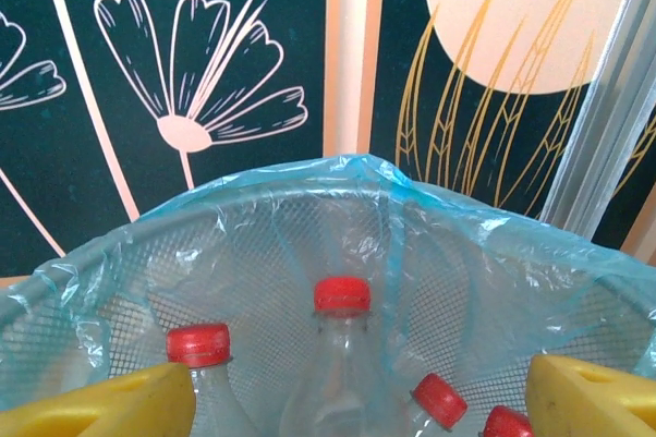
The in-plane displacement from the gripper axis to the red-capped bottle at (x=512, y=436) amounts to 6.7 cm right and 8.7 cm down.
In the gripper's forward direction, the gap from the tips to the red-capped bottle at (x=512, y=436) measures 5.3 cm.
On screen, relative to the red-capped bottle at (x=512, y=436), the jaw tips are higher.
